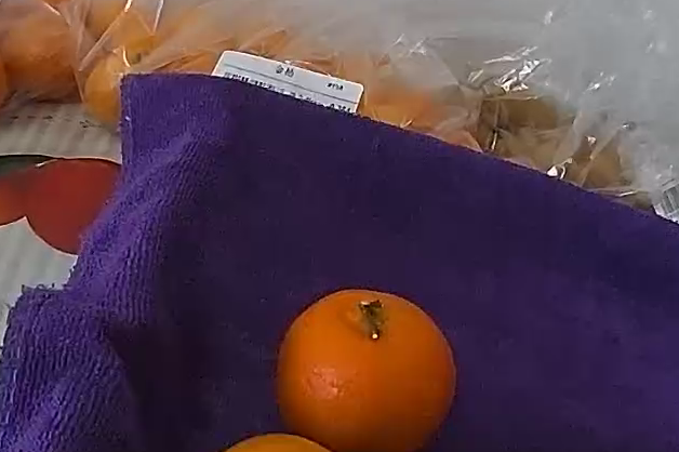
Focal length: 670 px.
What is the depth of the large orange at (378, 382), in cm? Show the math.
Real size ≈ 4.0 cm
Edge pixels: (289, 327), (442, 421)
Apparent size = √((442 − 289)² + (421 − 327)²) = 180 px
Depth = focal length × real size / apparent size = 670 × 4.0 / 180 = 14.9 cm
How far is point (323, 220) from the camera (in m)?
0.207
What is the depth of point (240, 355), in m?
0.171
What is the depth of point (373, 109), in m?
0.238
